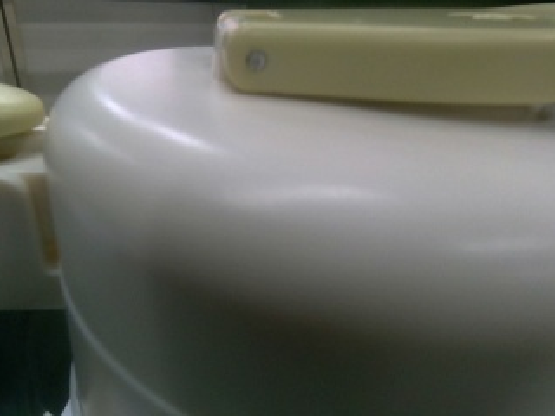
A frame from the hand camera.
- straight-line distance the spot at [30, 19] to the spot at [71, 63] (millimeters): 168
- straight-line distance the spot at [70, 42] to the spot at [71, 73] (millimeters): 101
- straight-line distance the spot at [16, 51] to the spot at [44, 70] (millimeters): 93
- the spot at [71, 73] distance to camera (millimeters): 1244
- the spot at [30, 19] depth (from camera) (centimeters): 111
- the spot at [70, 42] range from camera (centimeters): 120
